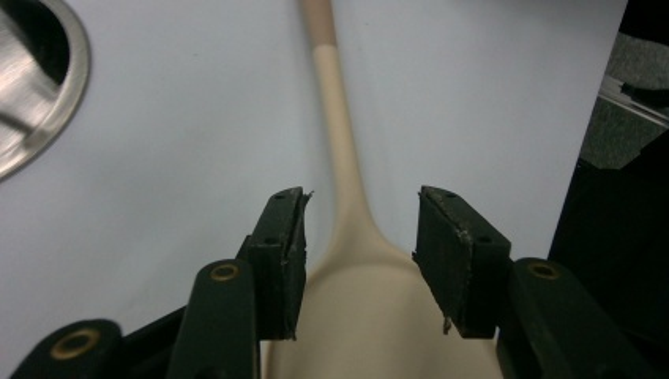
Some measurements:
### Between pixel 175,146 and pixel 316,316, which is further from where the shot was taken?
pixel 175,146

### What's the distance between the spatula seen at 355,261 and pixel 360,150 (cm)?
6cm or so.

### How far away from the viewer does the spatula seen at 355,261 sit (cm)?
Roughly 15cm from the viewpoint.

### Find the real distance, not the image one, between pixel 175,146 and pixel 51,76. (Unit: cm)
About 7cm, straight-line.

### Find the distance between pixel 512,22 and the camera. (Unit: cm)
Looks like 21cm.

### Checking: how far is pixel 51,76 from my camera right now (cm)?
Looks like 17cm.

